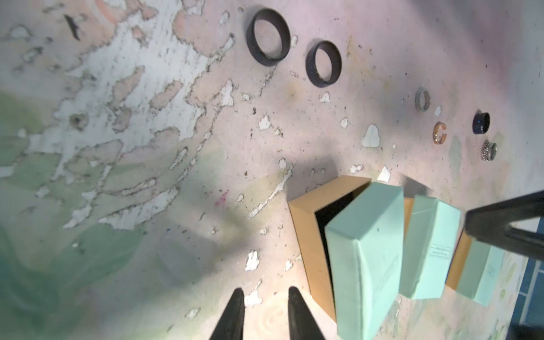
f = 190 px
With respect to the fingers, the tan box near <306, 217> is located on the right.
The along-axis distance from the fingertips to the tan box near <306, 217> works out to 2.6 cm.
To line the gripper up with the tan box near <306, 217> in its own frame, it must move 2.2 cm up.
